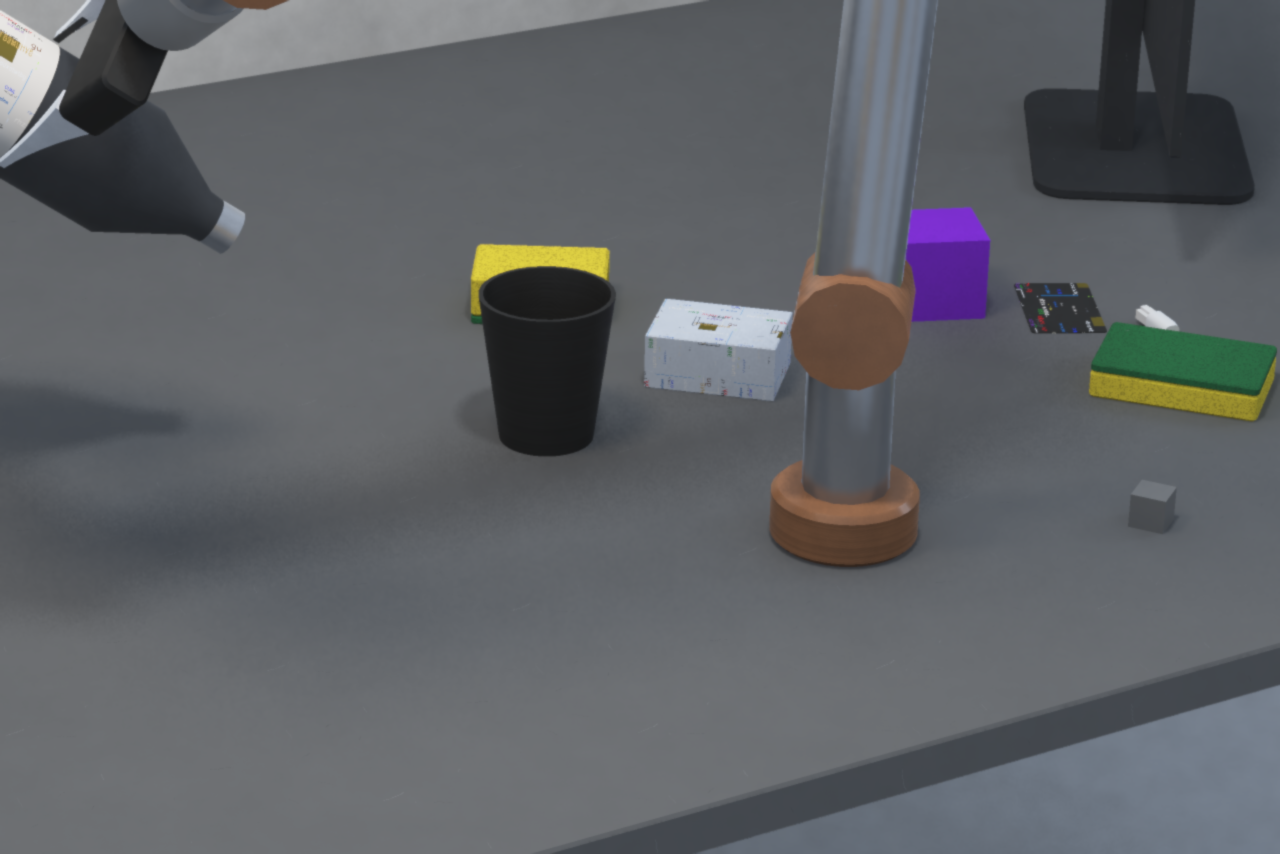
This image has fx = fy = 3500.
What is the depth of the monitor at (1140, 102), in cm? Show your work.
Actual span ≈ 16.8 cm
Opposite edges: (1024, 102), (1229, 102)
Span in the image = 1229 − 1024 = 205 px
Distance = focal length × actual span ÷ span in the image = 3500 × 16.8 ÷ 205 = 286.8 cm
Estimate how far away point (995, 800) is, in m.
3.278
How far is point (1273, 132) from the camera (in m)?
2.821
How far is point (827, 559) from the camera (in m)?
2.140
